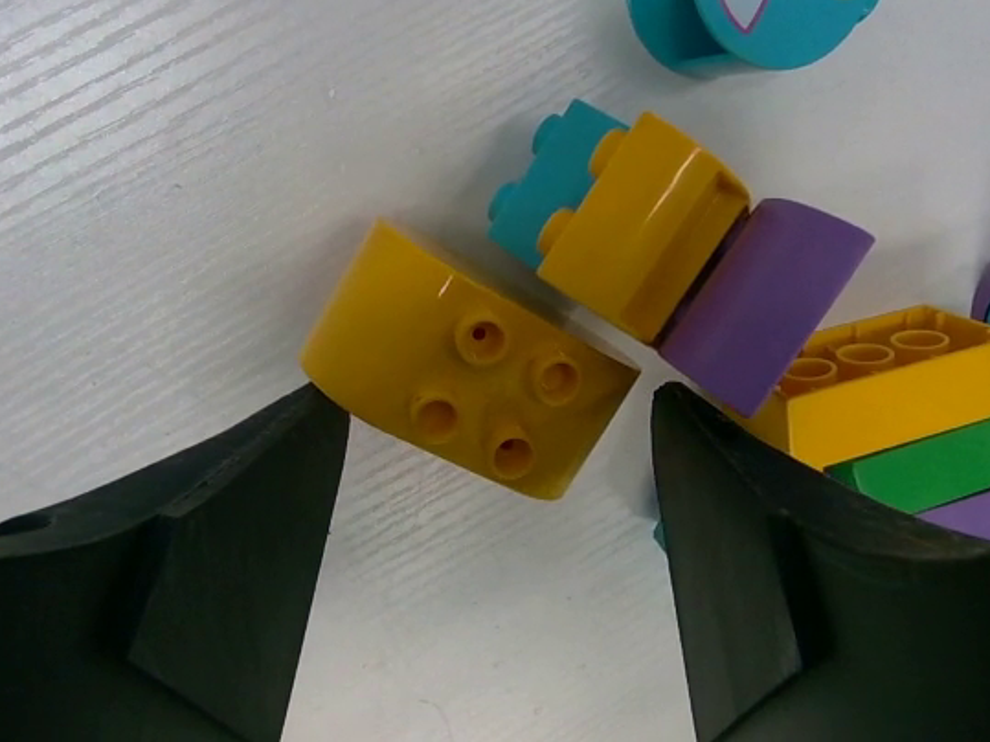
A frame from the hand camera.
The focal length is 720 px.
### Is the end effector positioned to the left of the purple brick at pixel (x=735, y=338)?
yes

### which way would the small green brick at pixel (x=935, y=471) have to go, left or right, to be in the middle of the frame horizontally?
left

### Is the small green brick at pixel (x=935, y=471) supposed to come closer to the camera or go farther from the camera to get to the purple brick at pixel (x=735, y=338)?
closer

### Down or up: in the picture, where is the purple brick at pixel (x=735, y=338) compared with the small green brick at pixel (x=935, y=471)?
up

